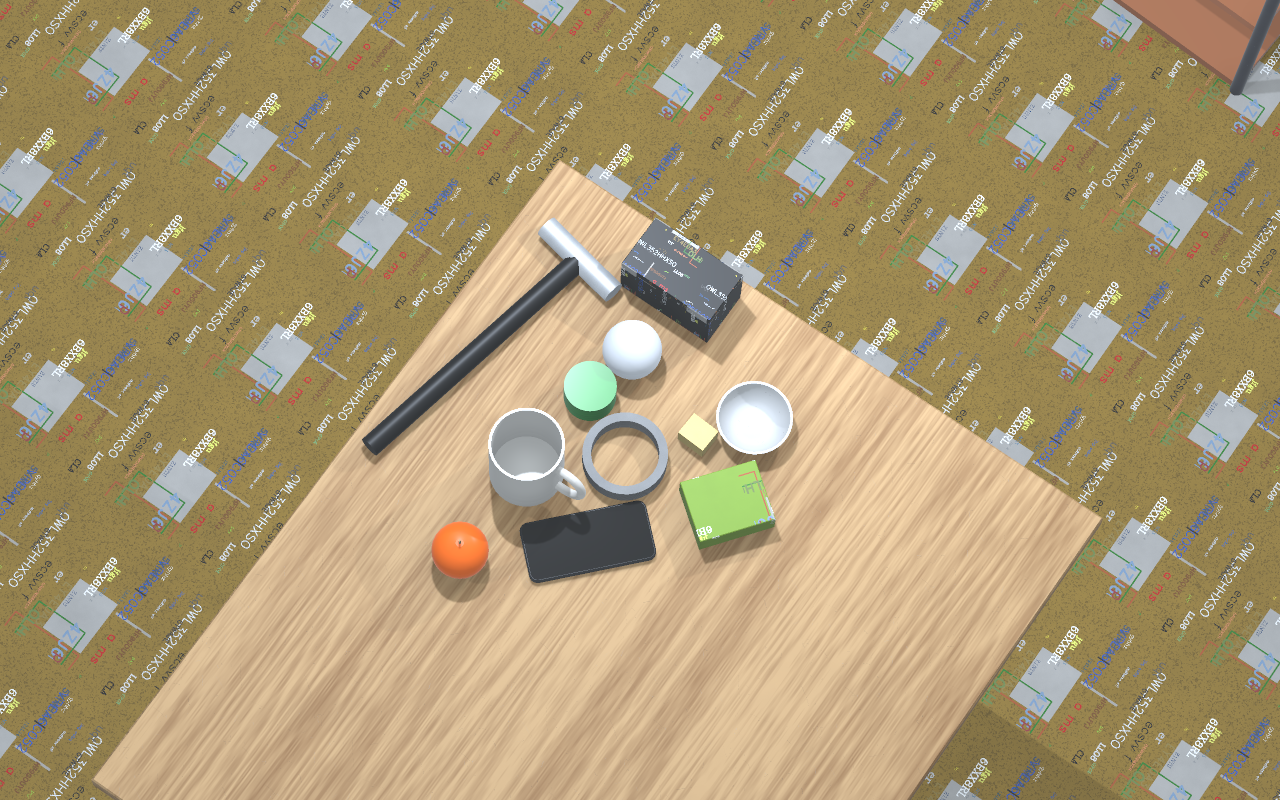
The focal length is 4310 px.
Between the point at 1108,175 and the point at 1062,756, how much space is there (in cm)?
79.2

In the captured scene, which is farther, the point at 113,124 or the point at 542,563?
the point at 113,124

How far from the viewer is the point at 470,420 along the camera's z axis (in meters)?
4.824

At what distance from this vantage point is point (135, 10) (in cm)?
573.7

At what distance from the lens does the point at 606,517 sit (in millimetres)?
4784

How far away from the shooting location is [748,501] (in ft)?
15.647

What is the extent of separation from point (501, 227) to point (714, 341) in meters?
0.854

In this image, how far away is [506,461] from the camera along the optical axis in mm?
4806

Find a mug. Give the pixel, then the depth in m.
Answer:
(529, 459), 4.807 m

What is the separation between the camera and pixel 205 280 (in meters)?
5.622

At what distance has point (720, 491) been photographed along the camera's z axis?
477.2cm

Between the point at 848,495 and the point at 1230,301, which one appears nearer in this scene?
the point at 848,495

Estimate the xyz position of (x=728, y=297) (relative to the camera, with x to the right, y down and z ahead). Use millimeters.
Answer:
(99, -114, 4804)

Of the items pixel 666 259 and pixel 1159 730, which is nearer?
pixel 666 259

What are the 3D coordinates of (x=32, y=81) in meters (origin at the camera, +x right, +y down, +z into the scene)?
(-0.804, -0.421, 5.702)

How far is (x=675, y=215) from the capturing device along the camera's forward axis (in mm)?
5667

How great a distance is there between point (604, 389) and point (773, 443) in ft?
0.650

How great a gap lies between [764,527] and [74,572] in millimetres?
1120
